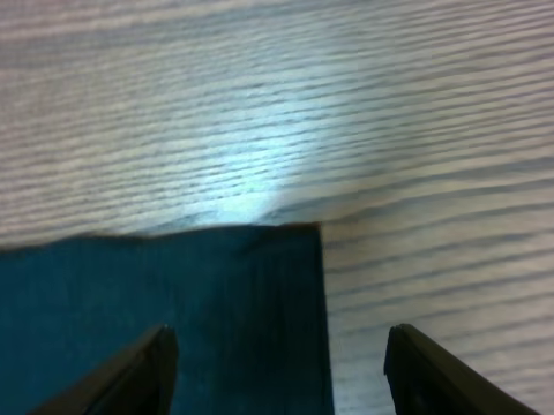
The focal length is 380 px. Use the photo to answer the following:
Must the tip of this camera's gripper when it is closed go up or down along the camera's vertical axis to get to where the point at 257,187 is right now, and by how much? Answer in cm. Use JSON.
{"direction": "up", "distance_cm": 4.4}

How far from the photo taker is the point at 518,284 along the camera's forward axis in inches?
6.46

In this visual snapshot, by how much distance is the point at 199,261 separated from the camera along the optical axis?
0.174 m

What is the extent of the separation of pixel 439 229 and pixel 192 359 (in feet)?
0.423

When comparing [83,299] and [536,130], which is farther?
[83,299]

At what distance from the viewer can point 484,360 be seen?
0.549ft

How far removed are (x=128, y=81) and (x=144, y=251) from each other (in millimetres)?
79

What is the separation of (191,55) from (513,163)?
0.493 feet

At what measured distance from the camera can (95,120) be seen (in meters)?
0.174

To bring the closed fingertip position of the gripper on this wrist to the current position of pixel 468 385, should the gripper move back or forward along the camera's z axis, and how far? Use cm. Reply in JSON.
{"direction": "back", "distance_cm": 3.4}

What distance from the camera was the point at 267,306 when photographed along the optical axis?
173 mm

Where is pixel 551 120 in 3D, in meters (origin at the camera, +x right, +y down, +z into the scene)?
(0.118, -0.038, 0.159)

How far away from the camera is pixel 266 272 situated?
17.2 cm

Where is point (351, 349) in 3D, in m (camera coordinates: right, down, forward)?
(0.034, 0.065, 0.172)

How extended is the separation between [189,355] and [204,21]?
155 mm

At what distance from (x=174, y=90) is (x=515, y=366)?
7.80 inches

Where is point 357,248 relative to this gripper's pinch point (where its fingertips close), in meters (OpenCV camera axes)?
(0.035, -0.016, 0.074)

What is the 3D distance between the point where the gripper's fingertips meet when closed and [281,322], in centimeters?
8.1

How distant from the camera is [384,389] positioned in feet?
0.563

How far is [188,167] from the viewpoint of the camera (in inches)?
6.77

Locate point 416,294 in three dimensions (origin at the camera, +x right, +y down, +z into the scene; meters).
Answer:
(0.063, 0.039, 0.168)

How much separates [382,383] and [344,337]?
0.028 meters

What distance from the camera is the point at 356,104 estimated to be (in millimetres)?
165
